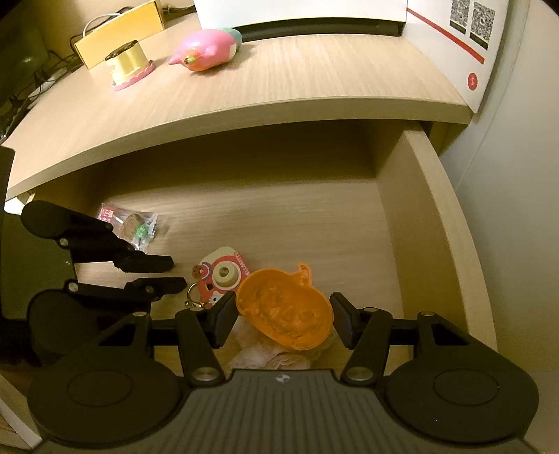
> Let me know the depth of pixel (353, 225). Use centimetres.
23.6 centimetres
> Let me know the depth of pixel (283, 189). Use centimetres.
26.7 centimetres
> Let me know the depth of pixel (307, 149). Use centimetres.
29.0 centimetres
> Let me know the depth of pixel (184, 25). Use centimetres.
35.8 centimetres
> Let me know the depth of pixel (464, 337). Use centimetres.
6.2 centimetres
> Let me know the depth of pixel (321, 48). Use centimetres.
18.9 centimetres
